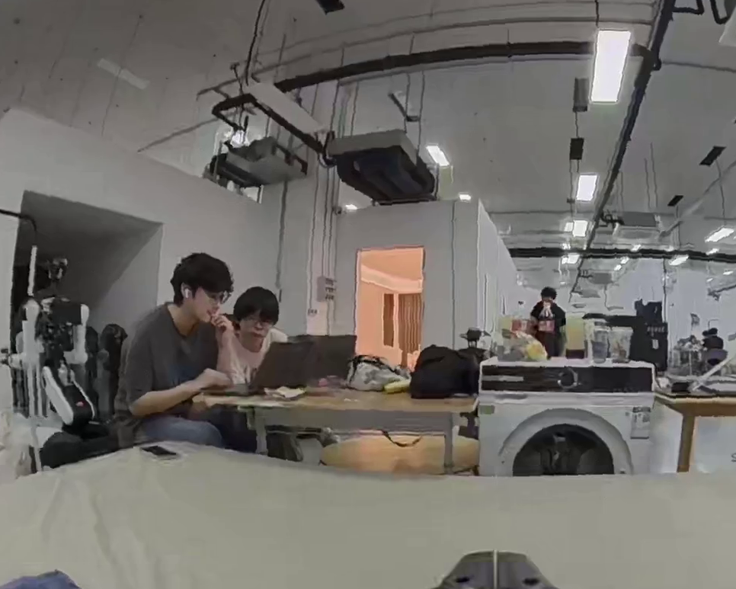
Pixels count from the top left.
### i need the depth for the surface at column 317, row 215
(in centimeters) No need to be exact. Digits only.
677

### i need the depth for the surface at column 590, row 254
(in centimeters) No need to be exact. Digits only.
749

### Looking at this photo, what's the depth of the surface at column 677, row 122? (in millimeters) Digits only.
6211

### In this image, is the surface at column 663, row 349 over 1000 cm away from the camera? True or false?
false

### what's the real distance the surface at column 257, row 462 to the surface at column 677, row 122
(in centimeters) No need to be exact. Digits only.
854

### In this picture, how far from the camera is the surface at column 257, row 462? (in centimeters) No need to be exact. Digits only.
121

